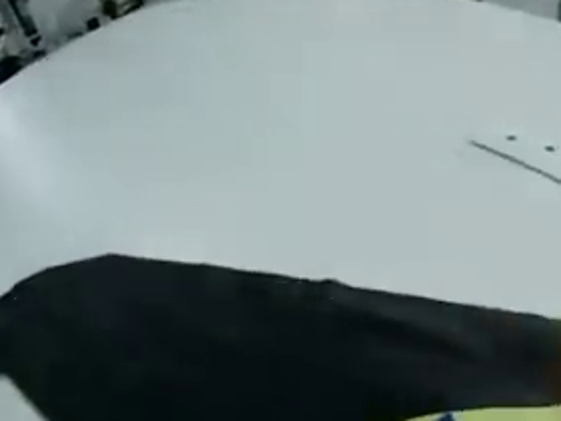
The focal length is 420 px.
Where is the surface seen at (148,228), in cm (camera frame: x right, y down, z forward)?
(-9.9, 1.1, 31.1)

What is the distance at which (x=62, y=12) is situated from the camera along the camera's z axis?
4.391 meters

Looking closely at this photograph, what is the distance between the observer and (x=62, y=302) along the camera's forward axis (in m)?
0.249

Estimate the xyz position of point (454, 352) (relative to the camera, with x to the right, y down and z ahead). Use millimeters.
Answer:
(83, 62, 180)

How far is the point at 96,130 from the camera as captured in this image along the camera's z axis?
1.678 ft

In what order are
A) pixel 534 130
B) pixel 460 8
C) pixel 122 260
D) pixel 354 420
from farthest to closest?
pixel 460 8 → pixel 534 130 → pixel 122 260 → pixel 354 420

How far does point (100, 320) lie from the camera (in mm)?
235

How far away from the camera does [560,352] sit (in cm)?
16.7

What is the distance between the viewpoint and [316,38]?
615 millimetres

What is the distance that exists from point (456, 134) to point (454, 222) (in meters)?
0.118

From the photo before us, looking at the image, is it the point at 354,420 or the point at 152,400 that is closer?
the point at 354,420

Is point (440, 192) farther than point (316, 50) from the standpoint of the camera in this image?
No

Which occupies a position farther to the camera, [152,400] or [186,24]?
[186,24]

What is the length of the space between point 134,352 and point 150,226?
0.120 m

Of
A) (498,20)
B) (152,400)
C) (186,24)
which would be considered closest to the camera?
(152,400)

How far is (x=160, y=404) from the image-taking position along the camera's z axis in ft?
0.610

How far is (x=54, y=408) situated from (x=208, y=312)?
106 millimetres

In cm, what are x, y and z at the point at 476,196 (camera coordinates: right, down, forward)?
(13.4, -1.6, 27.3)

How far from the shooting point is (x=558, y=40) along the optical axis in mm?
553

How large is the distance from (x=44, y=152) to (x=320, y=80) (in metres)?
0.365

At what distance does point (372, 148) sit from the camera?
0.336m

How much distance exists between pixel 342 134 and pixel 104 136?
292 mm

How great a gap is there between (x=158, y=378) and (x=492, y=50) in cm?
56.1
